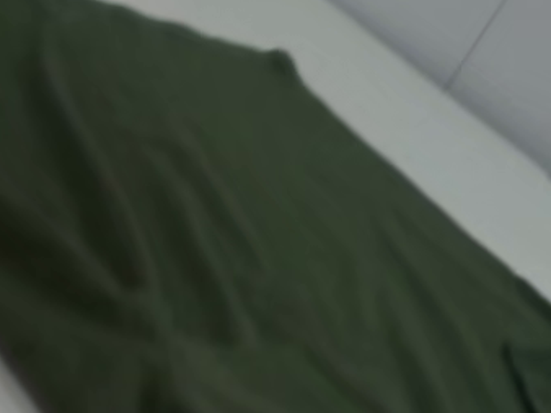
The shirt located at <217, 310> is how far from the camera, in cm?
Answer:
42.8 cm
how much behind pixel <106, 98> is pixel <312, 80>
(Unit: cm)
Answer:
29.3 cm
Which sits further from the lens, pixel <491, 296> or pixel <77, 204>?
Answer:
pixel <491, 296>
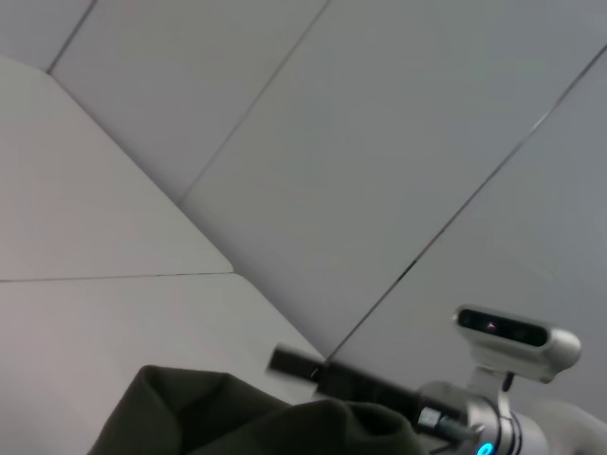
Pixel <591, 170> is how far from the camera, in cm?
Answer:
81.5 cm
